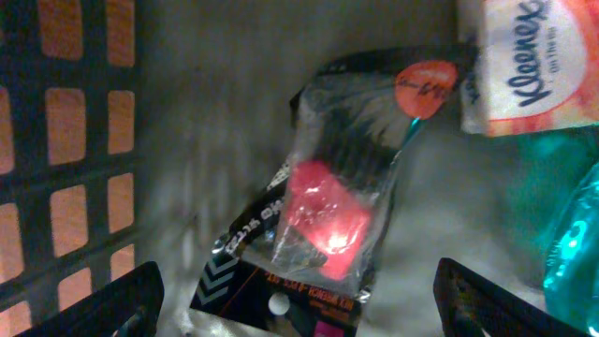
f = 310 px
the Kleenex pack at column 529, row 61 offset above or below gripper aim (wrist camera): Up 6cm.
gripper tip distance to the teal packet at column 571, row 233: 11cm.
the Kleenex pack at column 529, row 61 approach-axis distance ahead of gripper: 2cm.
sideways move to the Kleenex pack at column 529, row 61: Right 7cm.
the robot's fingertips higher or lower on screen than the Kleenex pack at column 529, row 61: Lower.
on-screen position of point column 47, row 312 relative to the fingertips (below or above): Below.
